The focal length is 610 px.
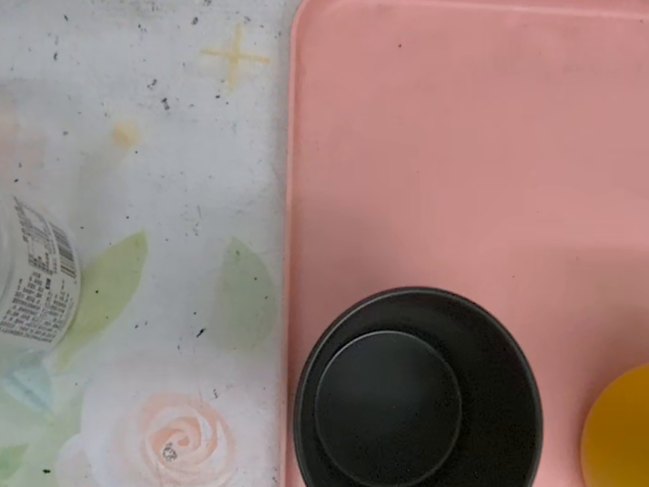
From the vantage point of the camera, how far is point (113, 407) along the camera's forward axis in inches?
11.03

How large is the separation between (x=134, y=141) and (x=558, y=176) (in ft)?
0.676

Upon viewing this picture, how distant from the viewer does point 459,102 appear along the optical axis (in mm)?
313

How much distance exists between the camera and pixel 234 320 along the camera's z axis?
29.0cm

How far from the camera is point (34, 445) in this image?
0.276m

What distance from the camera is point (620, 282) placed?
0.960 feet

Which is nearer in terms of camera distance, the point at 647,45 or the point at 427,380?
the point at 427,380

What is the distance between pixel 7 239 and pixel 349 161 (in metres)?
0.151

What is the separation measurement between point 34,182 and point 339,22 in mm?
162

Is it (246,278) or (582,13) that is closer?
(246,278)

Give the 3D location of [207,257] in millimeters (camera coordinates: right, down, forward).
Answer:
(-54, 8, 296)

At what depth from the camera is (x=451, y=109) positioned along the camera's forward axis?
1.023 feet

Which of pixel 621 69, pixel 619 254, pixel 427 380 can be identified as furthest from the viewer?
pixel 621 69

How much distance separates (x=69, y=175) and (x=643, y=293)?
28.1cm

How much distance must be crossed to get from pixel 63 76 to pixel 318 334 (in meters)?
0.166

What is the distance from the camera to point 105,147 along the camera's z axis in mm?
308

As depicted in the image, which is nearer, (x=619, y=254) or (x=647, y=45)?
(x=619, y=254)

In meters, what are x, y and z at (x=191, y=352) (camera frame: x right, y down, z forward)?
(-0.061, 0.049, 0.286)

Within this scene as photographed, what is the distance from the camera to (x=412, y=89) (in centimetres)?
31.3

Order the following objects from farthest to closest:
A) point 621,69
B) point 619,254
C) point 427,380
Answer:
point 621,69
point 619,254
point 427,380

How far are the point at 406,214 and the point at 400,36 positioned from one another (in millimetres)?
84

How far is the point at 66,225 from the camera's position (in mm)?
299

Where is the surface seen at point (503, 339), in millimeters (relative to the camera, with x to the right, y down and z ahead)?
(60, 30, 199)
